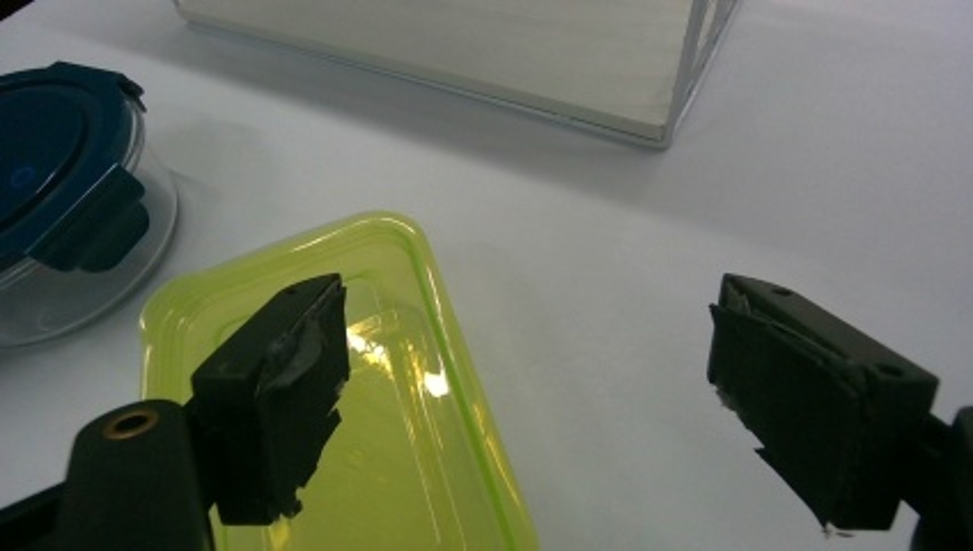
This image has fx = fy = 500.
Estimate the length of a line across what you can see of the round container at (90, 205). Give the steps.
Actual span ≈ 12.7 cm
Edges: (88, 67), (88, 320)
Span in pixels = 320 − 67 = 253 px
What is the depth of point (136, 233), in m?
0.23
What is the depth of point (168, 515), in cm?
4.9
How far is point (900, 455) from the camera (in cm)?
6.3
